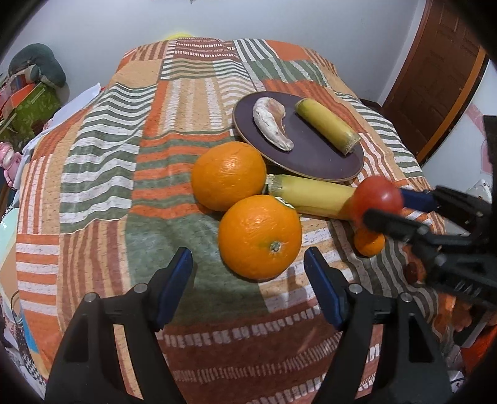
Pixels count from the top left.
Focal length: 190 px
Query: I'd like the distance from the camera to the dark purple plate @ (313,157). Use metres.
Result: Roughly 0.230 m.
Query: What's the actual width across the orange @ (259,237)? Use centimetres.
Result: Probably around 5.9 cm.
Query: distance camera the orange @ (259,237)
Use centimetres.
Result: The depth is 12.0 cm.
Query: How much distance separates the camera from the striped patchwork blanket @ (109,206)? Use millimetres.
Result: The camera is 152 mm from the striped patchwork blanket @ (109,206).
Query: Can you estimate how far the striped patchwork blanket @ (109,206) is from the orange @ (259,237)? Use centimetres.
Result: Best guess: 14.9 cm.
